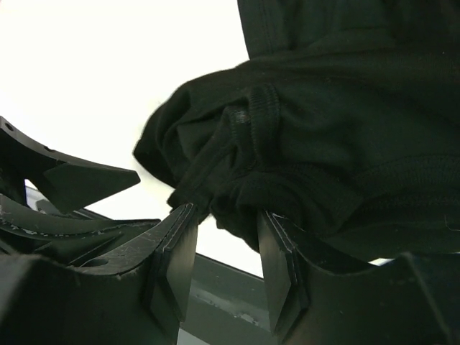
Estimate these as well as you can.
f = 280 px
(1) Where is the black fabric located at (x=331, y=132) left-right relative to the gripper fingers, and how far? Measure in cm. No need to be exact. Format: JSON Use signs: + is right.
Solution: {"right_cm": 5}
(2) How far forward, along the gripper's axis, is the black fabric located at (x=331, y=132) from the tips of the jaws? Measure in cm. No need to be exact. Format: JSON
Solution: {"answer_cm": 2}
